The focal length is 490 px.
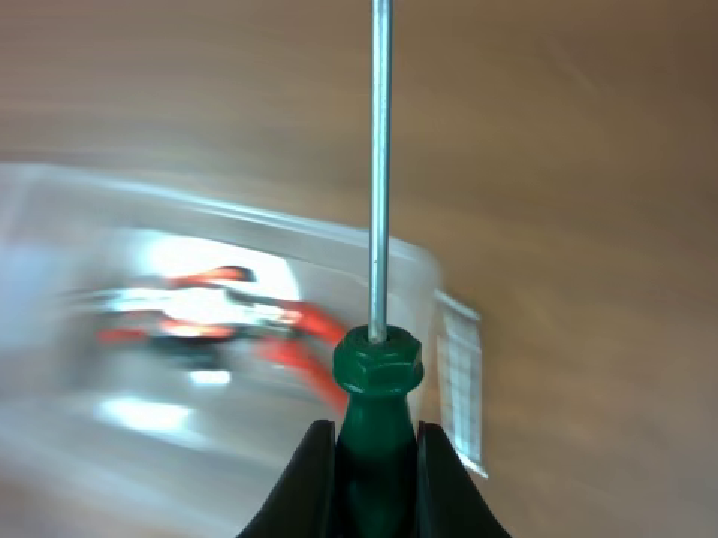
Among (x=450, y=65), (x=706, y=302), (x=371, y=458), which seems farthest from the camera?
(x=450, y=65)

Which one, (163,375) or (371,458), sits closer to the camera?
(371,458)

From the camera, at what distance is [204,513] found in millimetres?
363

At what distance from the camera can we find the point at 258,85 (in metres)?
0.41

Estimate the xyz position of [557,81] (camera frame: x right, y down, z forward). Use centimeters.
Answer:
(15.2, -14.3, 36.3)

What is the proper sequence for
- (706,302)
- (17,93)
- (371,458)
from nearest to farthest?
(371,458) → (706,302) → (17,93)

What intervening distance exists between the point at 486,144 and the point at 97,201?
0.33 metres

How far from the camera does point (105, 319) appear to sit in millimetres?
407

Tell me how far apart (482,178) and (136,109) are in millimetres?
309

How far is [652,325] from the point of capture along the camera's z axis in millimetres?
323

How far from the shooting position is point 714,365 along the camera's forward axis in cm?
31.1

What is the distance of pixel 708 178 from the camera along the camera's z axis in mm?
330

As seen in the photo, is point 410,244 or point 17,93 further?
point 17,93

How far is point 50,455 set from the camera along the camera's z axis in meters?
0.40

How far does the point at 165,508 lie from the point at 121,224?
231mm

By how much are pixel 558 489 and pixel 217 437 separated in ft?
0.81

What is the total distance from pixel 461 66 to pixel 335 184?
137 millimetres

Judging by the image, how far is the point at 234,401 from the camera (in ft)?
1.22

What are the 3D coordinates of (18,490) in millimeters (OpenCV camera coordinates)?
(-273, 179, 396)

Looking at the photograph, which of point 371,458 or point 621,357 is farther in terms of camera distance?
point 621,357

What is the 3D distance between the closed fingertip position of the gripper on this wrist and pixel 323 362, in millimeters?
273

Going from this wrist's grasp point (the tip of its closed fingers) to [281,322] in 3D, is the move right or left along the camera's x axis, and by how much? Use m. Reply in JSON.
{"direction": "left", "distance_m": 0.062}

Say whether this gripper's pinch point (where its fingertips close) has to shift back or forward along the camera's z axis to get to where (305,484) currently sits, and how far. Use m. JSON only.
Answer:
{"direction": "back", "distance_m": 0.028}

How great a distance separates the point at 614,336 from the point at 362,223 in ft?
0.65

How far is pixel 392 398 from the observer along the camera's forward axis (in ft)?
0.27

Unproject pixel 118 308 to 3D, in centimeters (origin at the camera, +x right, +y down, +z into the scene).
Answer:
(-19.8, 3.3, 40.6)

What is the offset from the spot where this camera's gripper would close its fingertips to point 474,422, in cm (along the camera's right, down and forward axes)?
(7.8, 7.2, 24.1)
